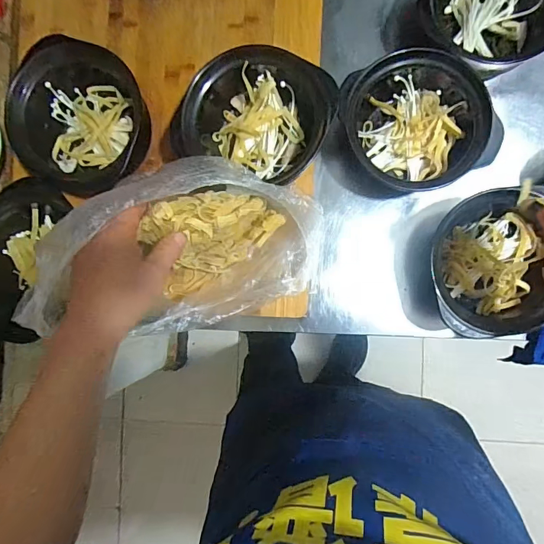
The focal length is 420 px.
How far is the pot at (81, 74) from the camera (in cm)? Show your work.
Edges: (78, 39), (78, 197)
Physical size ≈ 20.8 cm
Size in the image = 197 - 39 = 158 px
Depth = focal length * physical size / size in the image = 420 * 20.8 / 158 = 55.3 cm
